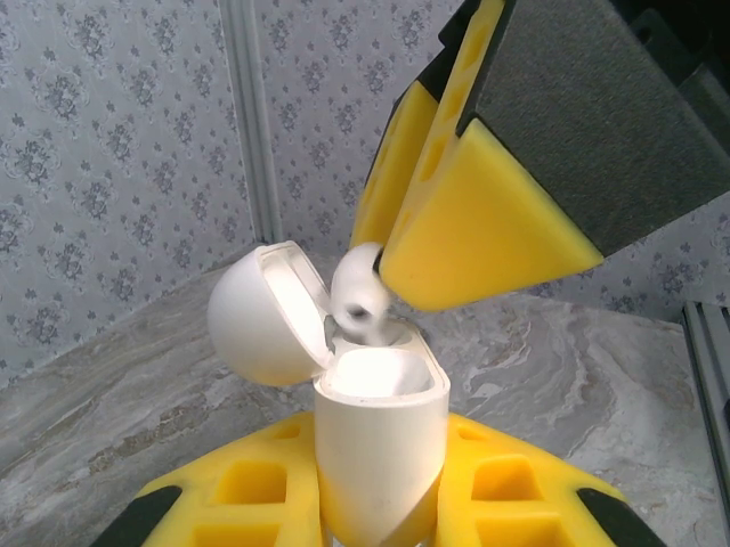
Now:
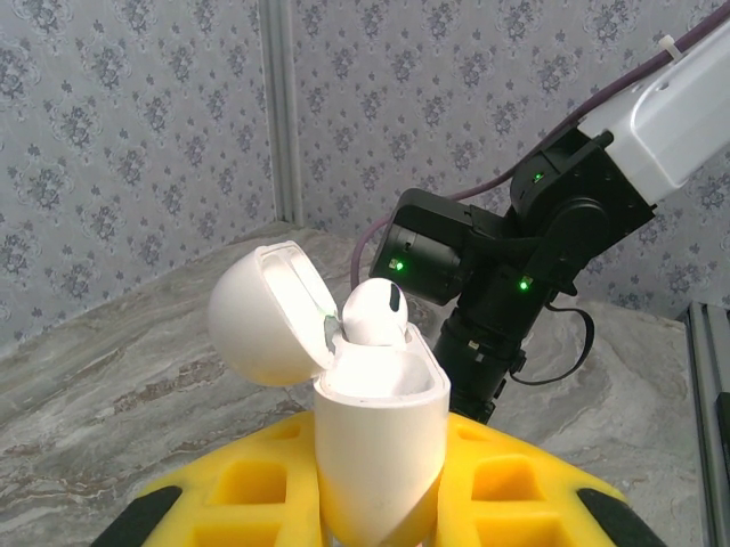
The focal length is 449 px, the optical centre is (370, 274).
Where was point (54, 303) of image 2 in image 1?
[19, 352]
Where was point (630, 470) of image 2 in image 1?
[646, 494]
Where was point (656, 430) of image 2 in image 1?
[668, 445]
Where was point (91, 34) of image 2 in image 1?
[42, 63]
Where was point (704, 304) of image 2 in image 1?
[698, 303]
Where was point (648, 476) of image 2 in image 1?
[666, 500]
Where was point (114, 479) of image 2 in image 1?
out of view
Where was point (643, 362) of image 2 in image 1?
[646, 371]
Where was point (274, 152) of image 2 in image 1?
[248, 172]
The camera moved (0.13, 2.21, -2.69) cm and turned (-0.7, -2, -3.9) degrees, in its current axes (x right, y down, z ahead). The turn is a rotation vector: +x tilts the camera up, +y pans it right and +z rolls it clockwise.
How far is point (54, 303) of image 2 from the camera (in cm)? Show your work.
In image 1: (19, 352)
Lens distortion: small
Corrected for the turn = (19, 352) rotated by (0.7, 2, 3.9) degrees = (40, 322)
Parallax in y = 322 − 303 = 19 px
Pixels from centre = 322 − 274 = 48 px
Depth = (focal length × move down − pixels from centre × move ahead) ÷ parallax = (449 × 2.21 − 48 × (-2.69)) ÷ 19 = (992.29 − (-129.12)) ÷ 19 = 1121.41 ÷ 19 = 59.0 cm
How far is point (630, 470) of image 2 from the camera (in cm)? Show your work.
In image 1: (646, 494)
Lens distortion: small
Corrected for the turn = (646, 494) rotated by (0.7, 2, 3.9) degrees = (650, 511)
Parallax in y = 511 − 470 = 41 px
Pixels from centre = 511 − 274 = 237 px
Depth = (focal length × move down − pixels from centre × move ahead) ÷ parallax = (449 × 2.21 − 237 × (-2.69)) ÷ 41 = (992.29 − (-637.53)) ÷ 41 = 1629.82 ÷ 41 = 39.8 cm
